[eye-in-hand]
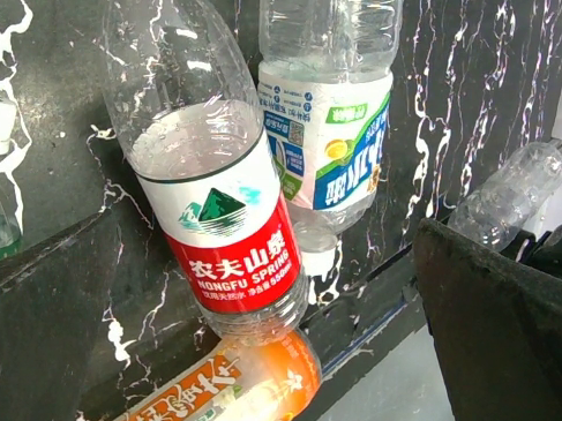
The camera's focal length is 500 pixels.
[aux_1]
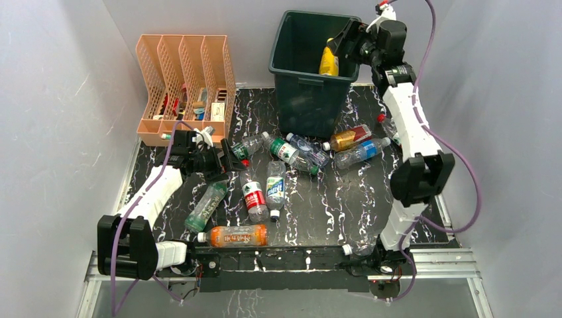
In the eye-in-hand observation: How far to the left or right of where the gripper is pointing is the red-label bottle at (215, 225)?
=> left 2.1 centimeters
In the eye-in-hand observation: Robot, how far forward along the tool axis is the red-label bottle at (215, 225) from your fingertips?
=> 3.6 centimeters
